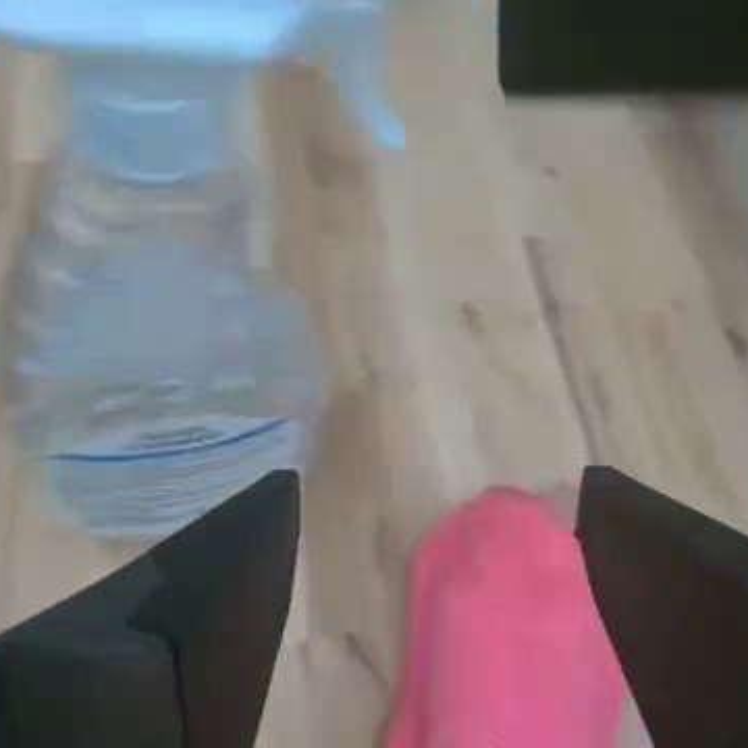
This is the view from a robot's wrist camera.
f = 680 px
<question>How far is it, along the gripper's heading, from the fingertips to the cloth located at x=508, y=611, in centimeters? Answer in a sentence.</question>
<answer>Along the tool axis, the cloth located at x=508, y=611 sits beyond the tool tip by 13.4 centimeters.</answer>
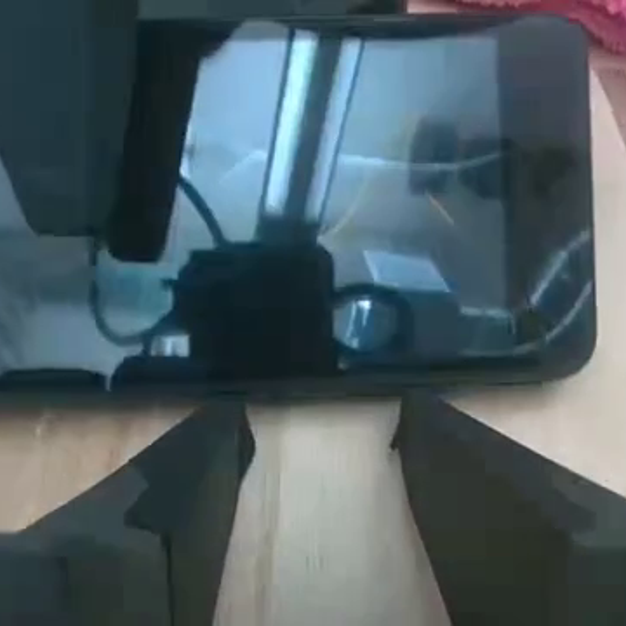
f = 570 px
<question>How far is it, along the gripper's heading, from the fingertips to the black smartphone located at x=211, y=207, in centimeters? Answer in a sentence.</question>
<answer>Along the tool axis, the black smartphone located at x=211, y=207 sits beyond the tool tip by 0.9 centimeters.</answer>
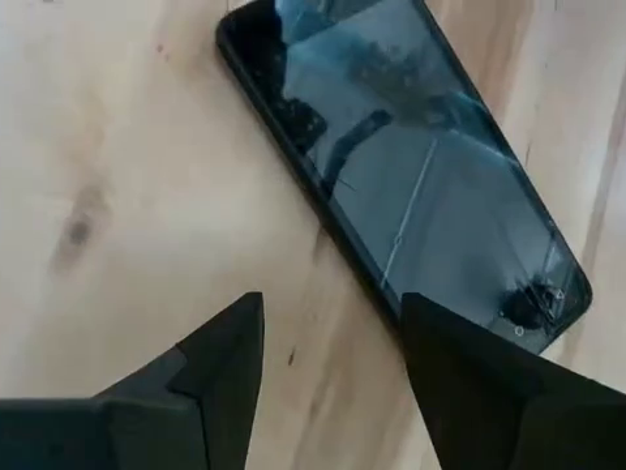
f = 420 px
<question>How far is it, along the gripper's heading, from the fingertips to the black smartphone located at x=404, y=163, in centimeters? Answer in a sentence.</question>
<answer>Along the tool axis, the black smartphone located at x=404, y=163 sits beyond the tool tip by 5.8 centimeters.</answer>
